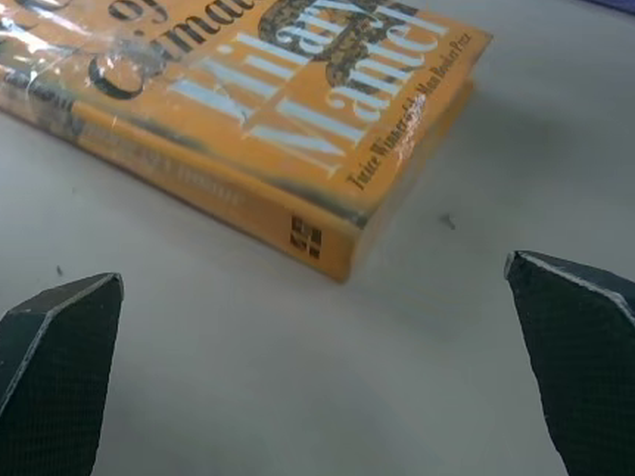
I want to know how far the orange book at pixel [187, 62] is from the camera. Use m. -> About 0.226 metres
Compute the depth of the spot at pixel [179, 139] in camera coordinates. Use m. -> About 0.194 metres
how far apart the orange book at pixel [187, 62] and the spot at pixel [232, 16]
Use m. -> About 0.043 metres
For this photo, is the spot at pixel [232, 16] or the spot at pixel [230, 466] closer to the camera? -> The spot at pixel [230, 466]
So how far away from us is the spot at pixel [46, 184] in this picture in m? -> About 0.203 metres
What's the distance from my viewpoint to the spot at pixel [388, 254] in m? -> About 0.209 metres
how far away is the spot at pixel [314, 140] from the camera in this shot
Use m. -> About 0.203 metres
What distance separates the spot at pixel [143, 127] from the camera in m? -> About 0.197 metres
